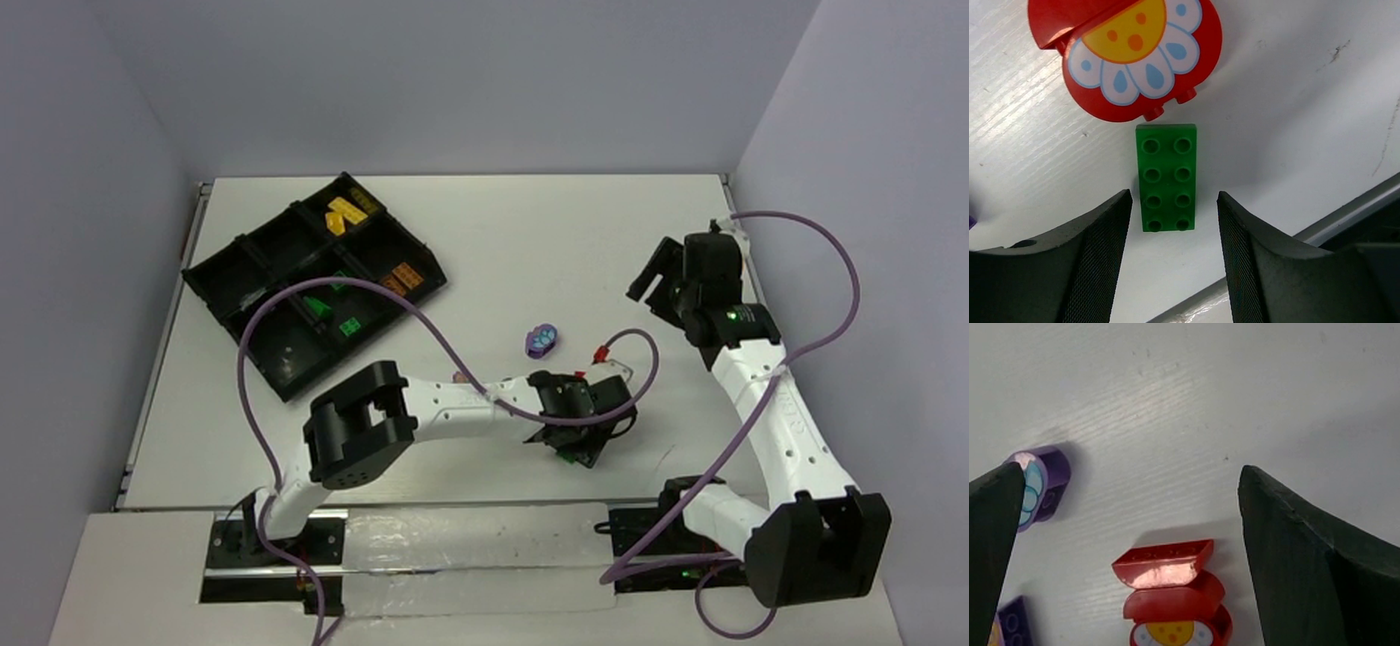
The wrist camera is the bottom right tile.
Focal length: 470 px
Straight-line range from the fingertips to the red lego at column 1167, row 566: 6.7 inches.
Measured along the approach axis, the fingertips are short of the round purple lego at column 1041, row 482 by 3.7 inches.
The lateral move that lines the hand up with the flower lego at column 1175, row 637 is 1.0 inches to the right.
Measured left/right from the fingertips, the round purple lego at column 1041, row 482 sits 2.7 inches to the left.
